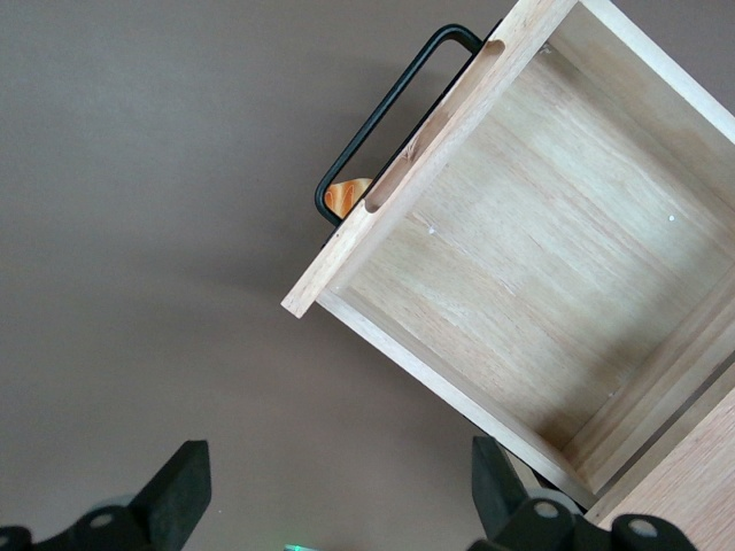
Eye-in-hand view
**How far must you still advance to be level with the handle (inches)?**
7.3

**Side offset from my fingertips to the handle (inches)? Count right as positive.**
2.9

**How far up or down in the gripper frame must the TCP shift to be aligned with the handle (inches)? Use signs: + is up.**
7.9

